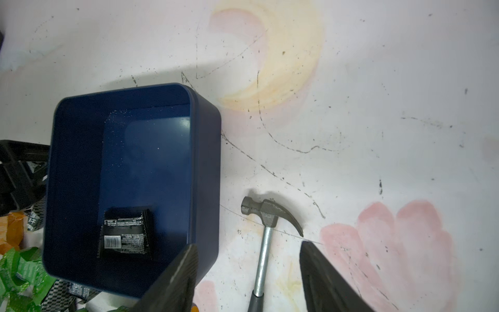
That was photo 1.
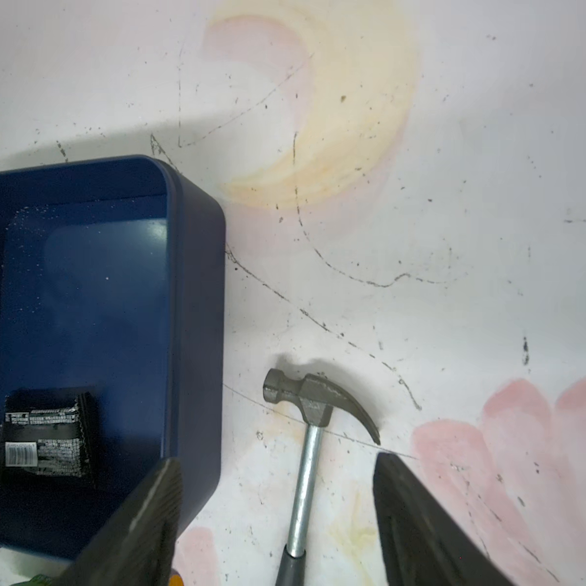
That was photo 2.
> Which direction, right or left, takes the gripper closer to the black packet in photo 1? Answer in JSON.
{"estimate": "left"}
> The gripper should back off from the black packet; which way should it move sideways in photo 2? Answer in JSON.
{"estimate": "right"}
